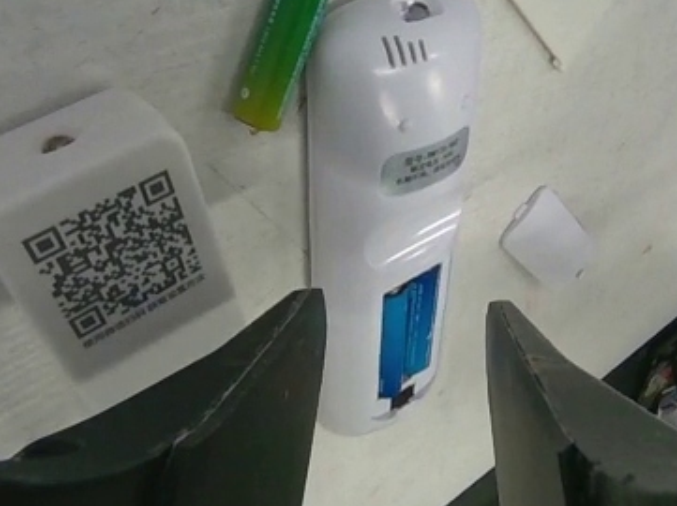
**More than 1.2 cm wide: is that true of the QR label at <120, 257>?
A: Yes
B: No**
A

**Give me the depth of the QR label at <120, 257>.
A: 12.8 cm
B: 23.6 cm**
A

